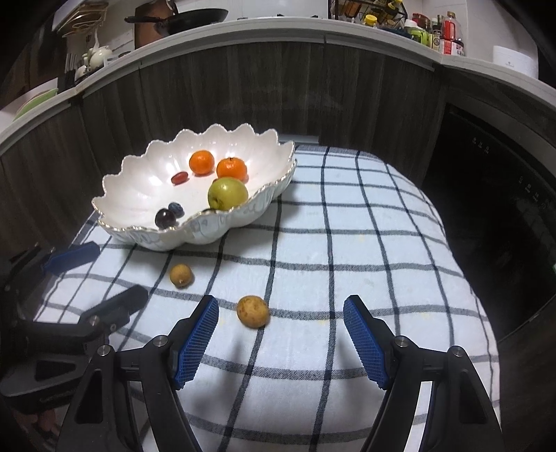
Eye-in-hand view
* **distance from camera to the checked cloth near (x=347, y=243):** 9.2 inches
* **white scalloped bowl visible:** yes
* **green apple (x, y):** (x=227, y=193)
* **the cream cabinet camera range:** no cream cabinet visible
